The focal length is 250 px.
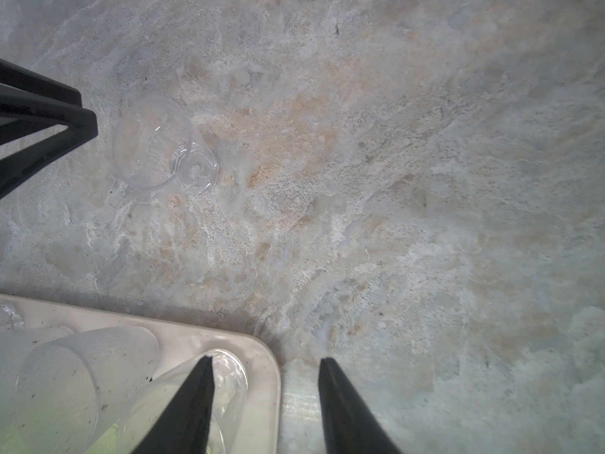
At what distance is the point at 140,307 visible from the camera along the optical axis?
0.770 feet

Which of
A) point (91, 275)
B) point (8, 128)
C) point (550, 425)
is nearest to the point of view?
point (8, 128)

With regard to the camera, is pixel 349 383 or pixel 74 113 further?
pixel 74 113

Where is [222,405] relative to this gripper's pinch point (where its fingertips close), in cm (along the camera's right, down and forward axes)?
(-5.6, 9.5, 12.1)

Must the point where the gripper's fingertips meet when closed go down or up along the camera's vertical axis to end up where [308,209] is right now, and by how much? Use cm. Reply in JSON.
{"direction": "up", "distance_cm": 6.5}

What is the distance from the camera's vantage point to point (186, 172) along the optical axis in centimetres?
24.0

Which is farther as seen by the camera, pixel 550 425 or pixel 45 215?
pixel 45 215

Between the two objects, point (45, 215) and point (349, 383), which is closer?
point (349, 383)

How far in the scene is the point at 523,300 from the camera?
21.4 centimetres

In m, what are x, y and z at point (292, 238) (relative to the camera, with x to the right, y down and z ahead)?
(-0.011, 0.010, 0.229)

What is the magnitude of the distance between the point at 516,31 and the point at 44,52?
0.478m

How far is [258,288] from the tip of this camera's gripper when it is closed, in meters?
0.138

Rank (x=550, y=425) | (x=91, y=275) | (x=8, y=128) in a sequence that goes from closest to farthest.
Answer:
(x=8, y=128), (x=550, y=425), (x=91, y=275)

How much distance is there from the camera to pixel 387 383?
0.216 m

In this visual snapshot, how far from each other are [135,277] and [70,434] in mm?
122

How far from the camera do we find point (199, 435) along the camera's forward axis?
0.073m

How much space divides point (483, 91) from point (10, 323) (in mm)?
497

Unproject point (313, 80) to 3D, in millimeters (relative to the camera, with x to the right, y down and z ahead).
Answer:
(8, -126, 237)

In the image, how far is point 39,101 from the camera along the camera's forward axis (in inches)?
4.39

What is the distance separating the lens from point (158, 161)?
0.244 meters

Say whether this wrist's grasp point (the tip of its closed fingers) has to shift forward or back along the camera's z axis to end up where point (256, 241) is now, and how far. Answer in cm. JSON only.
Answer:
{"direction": "forward", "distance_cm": 13.8}

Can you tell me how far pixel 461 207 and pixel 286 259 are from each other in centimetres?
14.6

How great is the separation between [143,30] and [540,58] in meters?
0.363

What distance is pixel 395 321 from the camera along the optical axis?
0.219 metres

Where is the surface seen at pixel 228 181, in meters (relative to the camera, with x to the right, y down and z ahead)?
(-0.072, -0.041, 0.237)

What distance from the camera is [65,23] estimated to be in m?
0.264

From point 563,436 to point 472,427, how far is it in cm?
5.5
